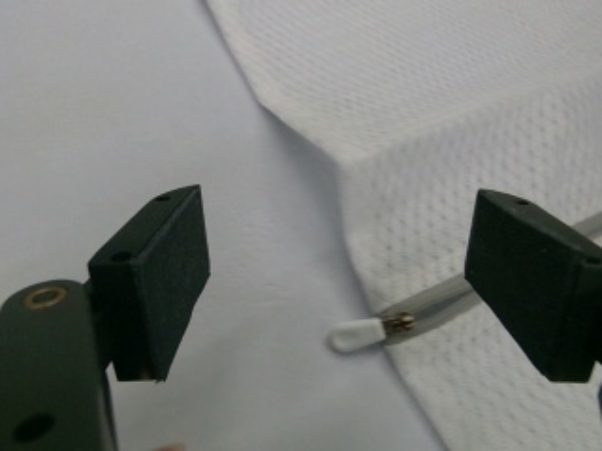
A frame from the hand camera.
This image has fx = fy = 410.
How far from the surface at column 243, row 186 is the surface at column 318, row 335? I need it in cm. Roughly is fine. Answer in a sentence.
Going straight from the surface at column 318, row 335 to the surface at column 243, row 186 covers 7 centimetres.
Tell me which of the surface at column 506, row 279 and the surface at column 249, row 72 sits nearer to the lens. Answer in a sentence.
Of the two, the surface at column 506, row 279 and the surface at column 249, row 72, the one nearest the camera is the surface at column 506, row 279.
How far from the camera would you say the surface at column 429, row 32 is? I need it in cm. Roughly is fine. Answer in a sentence.
The z-distance from the camera to the surface at column 429, row 32 is 25 centimetres.
The surface at column 98, row 104 is how far from the camera? I need it in cm. Roughly is fine. Answer in a sentence.
The camera is separated from the surface at column 98, row 104 by 19 centimetres.
How far away does the surface at column 243, row 186 sit from the point where this was shot? I need it in cm. Roughly is fine. Answer in a sentence.
The surface at column 243, row 186 sits 17 centimetres from the camera.
How far do you reckon the surface at column 249, row 72 is from the surface at column 98, row 104? I need it in cm. Roughly is fine. Answer in a sentence.
The estimated distance from the surface at column 98, row 104 to the surface at column 249, row 72 is 7 centimetres.
What's the camera's distance to the surface at column 318, row 335? I need it in cm. Roughly is fine. Answer in a sentence.
From the lens, the surface at column 318, row 335 is about 15 centimetres away.
